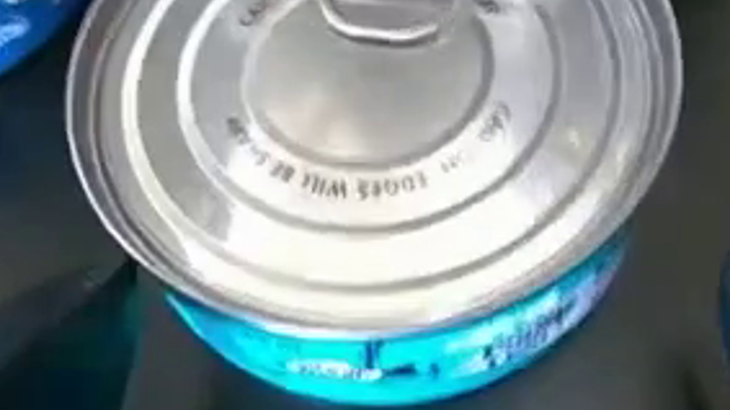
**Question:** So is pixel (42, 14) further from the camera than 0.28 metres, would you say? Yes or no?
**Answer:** No

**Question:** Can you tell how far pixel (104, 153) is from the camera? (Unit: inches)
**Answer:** 4.0

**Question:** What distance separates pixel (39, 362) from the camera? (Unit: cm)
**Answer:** 8.0

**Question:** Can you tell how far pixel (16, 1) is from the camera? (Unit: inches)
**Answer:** 6.0

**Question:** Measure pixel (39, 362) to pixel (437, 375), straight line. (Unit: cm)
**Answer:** 4.6

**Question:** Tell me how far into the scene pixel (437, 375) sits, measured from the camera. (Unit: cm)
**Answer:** 10.2

